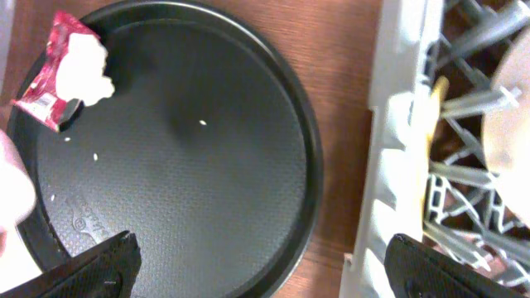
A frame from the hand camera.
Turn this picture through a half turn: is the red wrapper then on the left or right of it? right
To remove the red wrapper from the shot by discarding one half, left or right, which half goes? left
